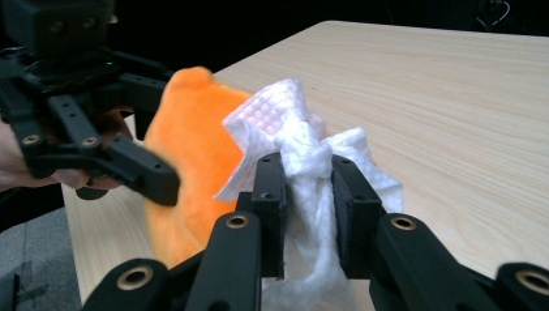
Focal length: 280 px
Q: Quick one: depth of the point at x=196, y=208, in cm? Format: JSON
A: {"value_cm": 10.6}
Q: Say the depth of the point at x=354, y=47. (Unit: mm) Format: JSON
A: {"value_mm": 498}
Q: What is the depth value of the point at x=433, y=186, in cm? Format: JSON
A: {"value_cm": 23.3}
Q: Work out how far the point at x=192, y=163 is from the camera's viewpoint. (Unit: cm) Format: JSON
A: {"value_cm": 12.2}
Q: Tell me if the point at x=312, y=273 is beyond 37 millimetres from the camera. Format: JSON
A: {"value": true}
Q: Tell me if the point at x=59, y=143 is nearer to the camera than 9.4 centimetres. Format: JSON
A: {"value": false}
